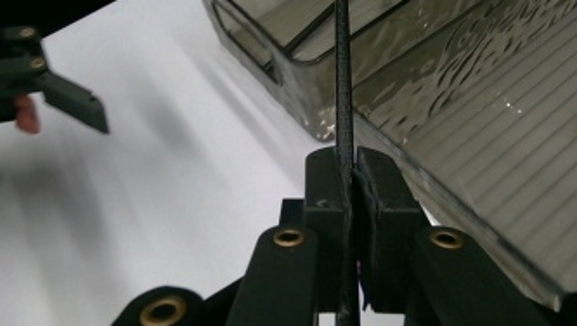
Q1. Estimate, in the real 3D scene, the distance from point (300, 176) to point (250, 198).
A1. Close to 3.5 cm.

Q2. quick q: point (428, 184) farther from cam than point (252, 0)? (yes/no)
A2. no

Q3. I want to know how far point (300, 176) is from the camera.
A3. Close to 24.5 cm.

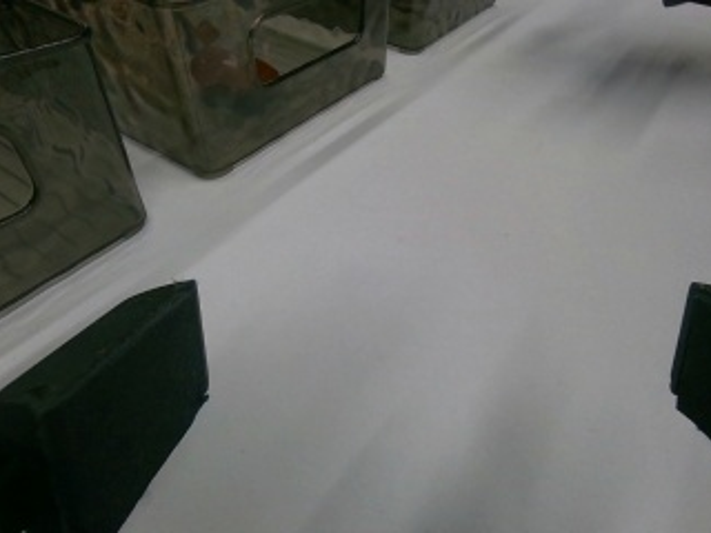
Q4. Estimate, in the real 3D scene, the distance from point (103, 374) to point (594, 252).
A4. Close to 19.9 cm.

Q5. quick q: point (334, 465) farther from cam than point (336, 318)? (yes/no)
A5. no

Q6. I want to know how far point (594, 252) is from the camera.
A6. Close to 20.6 cm.

